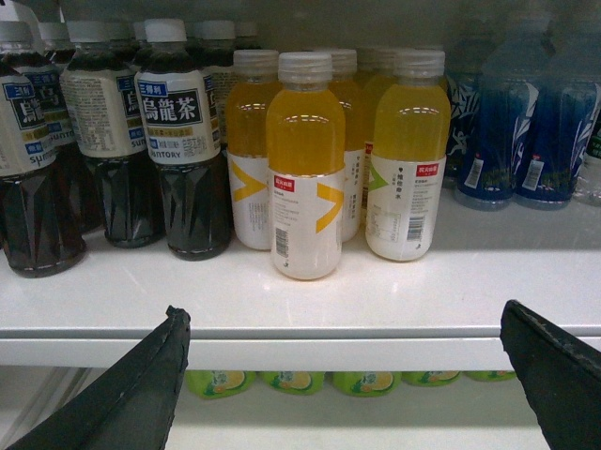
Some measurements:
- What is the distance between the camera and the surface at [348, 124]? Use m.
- 0.334 meters.
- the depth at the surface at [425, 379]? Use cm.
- About 52.6 centimeters from the camera.
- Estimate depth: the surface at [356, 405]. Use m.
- 0.529 meters from the camera.
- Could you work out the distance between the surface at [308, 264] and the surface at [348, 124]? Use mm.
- Just about 131 millimeters.
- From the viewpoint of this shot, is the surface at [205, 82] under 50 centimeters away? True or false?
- True.
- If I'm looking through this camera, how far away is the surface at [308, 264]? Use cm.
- 33.5 centimeters from the camera.
